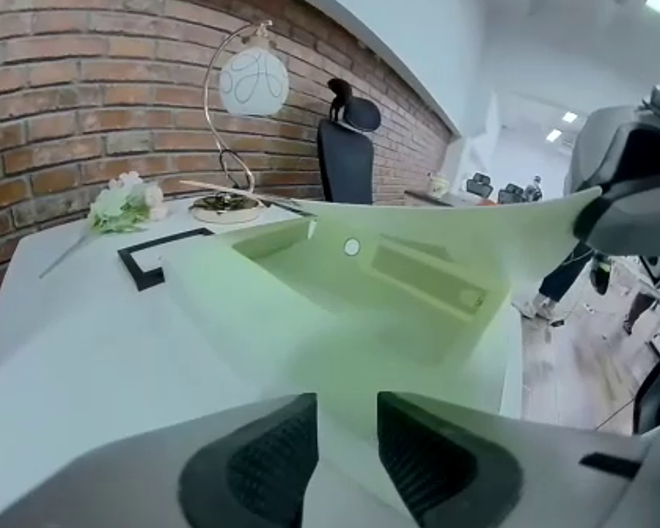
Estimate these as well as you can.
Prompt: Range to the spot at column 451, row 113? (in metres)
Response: Approximately 1.72 m

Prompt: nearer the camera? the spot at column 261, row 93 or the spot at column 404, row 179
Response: The spot at column 261, row 93

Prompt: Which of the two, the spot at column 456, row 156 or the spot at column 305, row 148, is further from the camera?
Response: The spot at column 456, row 156

